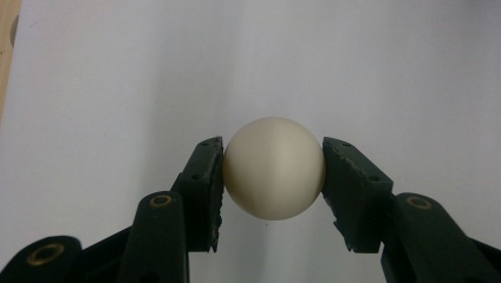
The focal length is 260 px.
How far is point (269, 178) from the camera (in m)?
0.078
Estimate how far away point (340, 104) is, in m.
0.179
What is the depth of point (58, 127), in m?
0.219
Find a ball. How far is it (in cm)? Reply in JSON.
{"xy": [273, 163], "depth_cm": 7.8}
